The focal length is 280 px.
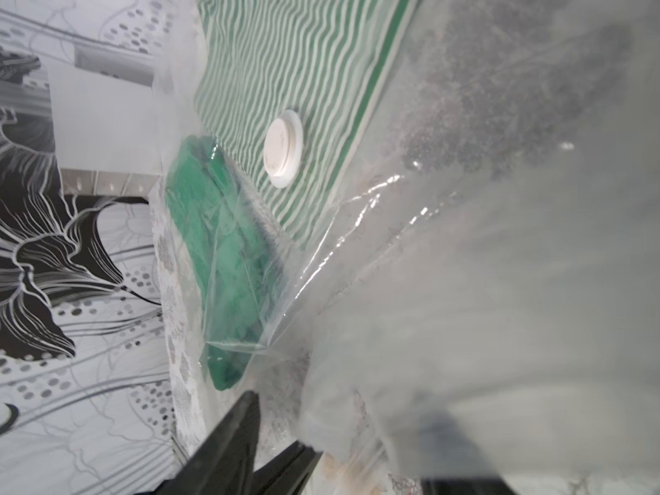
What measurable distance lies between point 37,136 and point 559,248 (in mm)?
907

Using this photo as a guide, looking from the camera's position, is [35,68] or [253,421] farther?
[35,68]

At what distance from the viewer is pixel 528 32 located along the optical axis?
11.1 centimetres

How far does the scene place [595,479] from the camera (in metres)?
0.107

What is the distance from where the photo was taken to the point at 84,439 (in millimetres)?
611

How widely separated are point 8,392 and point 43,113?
21.22 inches

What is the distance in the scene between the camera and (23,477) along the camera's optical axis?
0.548 m

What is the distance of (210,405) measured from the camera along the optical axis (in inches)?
17.91

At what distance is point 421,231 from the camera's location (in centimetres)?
15.3

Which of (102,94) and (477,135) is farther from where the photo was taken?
(102,94)

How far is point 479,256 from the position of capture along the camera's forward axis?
132mm

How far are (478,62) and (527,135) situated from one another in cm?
4.0

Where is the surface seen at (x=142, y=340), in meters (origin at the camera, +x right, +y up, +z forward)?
(-0.464, -0.216, 0.698)

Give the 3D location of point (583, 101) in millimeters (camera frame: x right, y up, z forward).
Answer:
(94, 51, 100)

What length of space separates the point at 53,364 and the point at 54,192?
1.120 ft

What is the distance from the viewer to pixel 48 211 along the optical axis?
61.0 centimetres

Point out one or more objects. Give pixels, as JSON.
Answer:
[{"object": "plain green shirt", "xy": [226, 266]}]

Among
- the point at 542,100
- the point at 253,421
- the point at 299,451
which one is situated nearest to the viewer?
the point at 253,421
